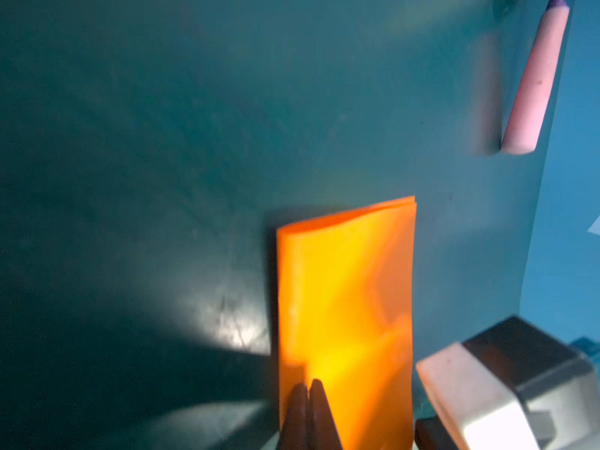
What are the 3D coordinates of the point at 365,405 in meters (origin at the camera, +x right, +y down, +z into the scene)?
(0.032, 0.083, 0.118)

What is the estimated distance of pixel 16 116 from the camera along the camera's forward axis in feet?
0.14

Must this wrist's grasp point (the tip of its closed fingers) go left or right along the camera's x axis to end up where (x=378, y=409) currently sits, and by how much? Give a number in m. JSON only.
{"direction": "right", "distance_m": 0.040}

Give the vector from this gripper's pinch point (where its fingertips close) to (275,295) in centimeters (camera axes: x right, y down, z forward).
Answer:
(-1.0, -3.5, -0.9)

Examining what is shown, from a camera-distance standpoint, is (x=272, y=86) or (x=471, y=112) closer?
(x=272, y=86)

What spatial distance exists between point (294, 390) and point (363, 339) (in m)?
0.04

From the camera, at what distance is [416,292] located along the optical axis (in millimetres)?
152

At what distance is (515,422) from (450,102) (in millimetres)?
149

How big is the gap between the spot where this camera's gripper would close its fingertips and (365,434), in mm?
60

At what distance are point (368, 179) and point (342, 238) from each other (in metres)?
0.03

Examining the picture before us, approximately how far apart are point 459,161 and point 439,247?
5.7 cm

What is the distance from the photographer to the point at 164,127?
0.188 feet

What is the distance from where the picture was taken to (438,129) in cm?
14.4

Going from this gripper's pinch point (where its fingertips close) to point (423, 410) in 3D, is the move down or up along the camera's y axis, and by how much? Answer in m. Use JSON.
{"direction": "down", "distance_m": 0.080}

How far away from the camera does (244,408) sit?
0.254ft

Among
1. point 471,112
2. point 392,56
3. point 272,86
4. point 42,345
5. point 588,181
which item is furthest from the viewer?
point 588,181

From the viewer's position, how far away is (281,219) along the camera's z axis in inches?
3.14

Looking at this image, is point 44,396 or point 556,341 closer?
point 44,396

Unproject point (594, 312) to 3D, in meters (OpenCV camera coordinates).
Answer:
(0.533, 0.147, 0.427)

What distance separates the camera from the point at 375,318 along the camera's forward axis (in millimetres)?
117

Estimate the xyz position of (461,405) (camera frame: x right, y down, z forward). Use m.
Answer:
(0.056, 0.058, 0.081)

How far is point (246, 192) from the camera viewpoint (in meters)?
0.07

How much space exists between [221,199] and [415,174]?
10.7 centimetres

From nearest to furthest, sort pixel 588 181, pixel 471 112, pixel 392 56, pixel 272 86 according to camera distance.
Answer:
pixel 272 86 → pixel 392 56 → pixel 471 112 → pixel 588 181

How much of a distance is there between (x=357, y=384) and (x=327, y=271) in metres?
0.06

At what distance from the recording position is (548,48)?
0.675 ft

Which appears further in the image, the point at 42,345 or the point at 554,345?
the point at 554,345
